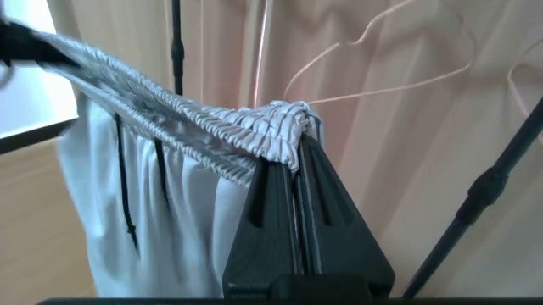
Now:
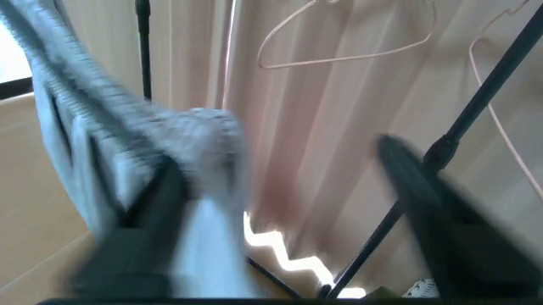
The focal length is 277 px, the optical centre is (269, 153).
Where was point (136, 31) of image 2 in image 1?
[170, 74]
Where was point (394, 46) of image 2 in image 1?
[424, 76]
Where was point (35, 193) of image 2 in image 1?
[75, 228]
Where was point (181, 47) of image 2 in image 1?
[212, 87]
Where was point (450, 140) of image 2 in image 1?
[498, 173]
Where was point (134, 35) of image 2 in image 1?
[169, 77]
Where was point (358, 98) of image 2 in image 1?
[389, 129]
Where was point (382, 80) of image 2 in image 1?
[414, 111]
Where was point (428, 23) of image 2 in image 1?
[459, 52]
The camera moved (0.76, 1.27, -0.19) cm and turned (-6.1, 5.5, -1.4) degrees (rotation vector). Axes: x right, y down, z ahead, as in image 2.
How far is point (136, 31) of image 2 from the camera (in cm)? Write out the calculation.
Match in image 1: (170, 74)
Lens distortion: small
Corrected for the turn = (170, 74) rotated by (6.1, -5.5, 1.4) degrees = (137, 34)
Shift in y = 34 - 31 = 3 px, too small to triangulate
Depth by eye ≈ 83.2 cm
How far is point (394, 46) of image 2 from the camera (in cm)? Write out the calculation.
Match in image 1: (424, 76)
Lens distortion: small
Corrected for the turn = (424, 76) rotated by (6.1, -5.5, 1.4) degrees = (397, 51)
Shift in y = 51 - 46 = 5 px, too small to triangulate
Depth by eye ≈ 56.5 cm
